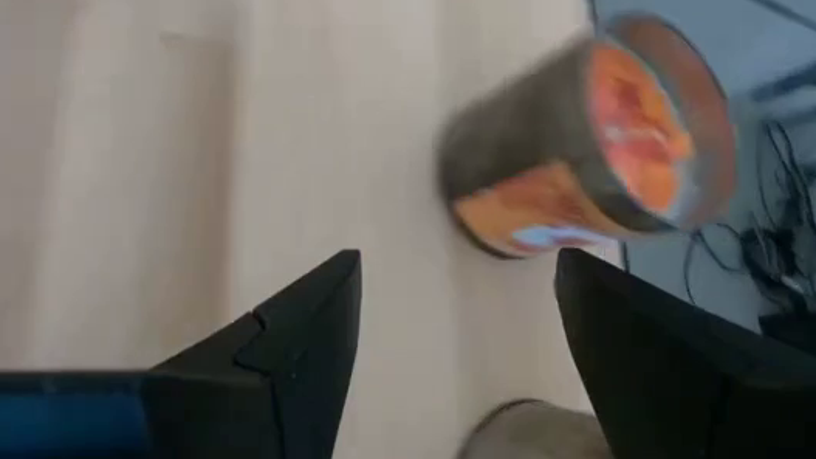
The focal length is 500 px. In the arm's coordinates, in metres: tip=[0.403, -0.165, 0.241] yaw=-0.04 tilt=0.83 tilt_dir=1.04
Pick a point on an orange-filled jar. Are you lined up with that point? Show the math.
Orange-filled jar: at (587, 155)
Going straight down, the gripper lands at: (248, 333)
Error right in the image ≈ 0.050 m
Error up in the image ≈ 0.039 m
Image right, in the arm's axes = (cos(yaw), sin(yaw)) = (cos(-0.04), sin(-0.04)) = (0.999, -0.040)
Image up, in the arm's axes = (-sin(yaw), cos(yaw)) = (0.040, 0.999)
Move = error right * image right + error up * image up = 0.050 * (0.999, -0.040) + 0.039 * (0.040, 0.999) = (0.052, 0.037) m
Goal = tip + move = (0.403, -0.165) + (0.052, 0.037) = (0.455, -0.128) m
Length of the move = sqrt(0.052^2 + 0.037^2) = 0.064 m
Lined up (within 0.02 m)? 0.064 >= 0.02, so no
